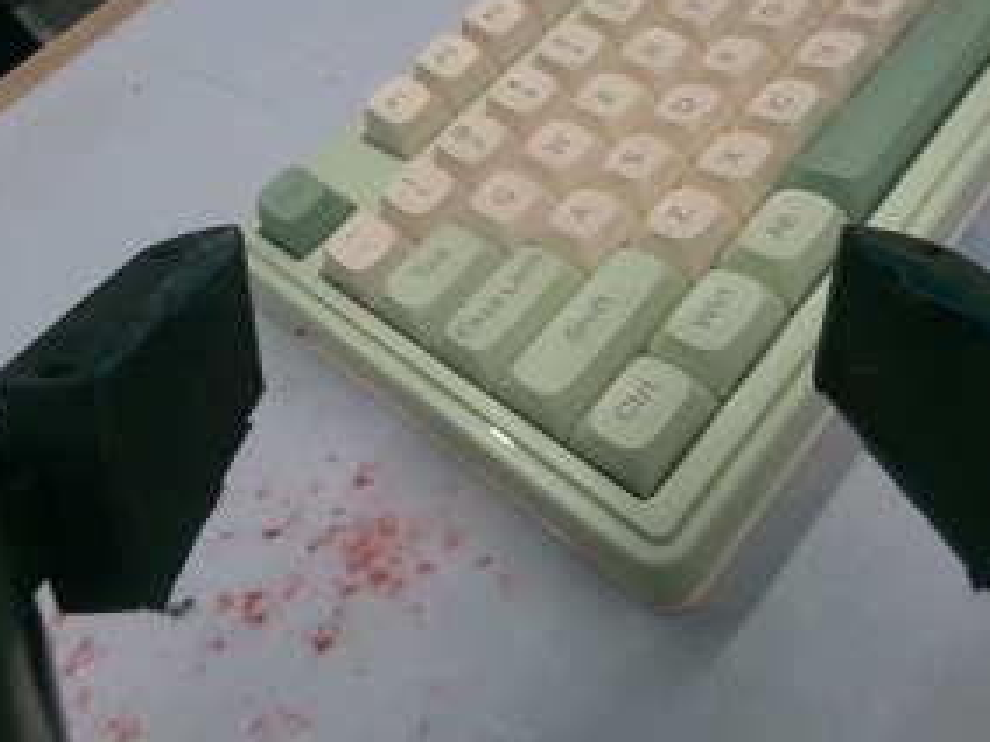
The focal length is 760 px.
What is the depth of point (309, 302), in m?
0.178
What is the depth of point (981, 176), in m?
0.158
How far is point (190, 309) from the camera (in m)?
0.087
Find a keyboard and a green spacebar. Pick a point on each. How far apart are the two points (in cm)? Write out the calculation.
Keyboard: pixel (743, 75), depth ≈ 17.4 cm
Green spacebar: pixel (862, 152), depth ≈ 15.3 cm
Offset in the image plane ≈ 2.8 cm
Depth offset = 17.4 - 15.3 = 2.1 cm
Distance = √(offset in the image plane² + depth offset²) = √(2.8² + 2.1²) = 3.5 cm
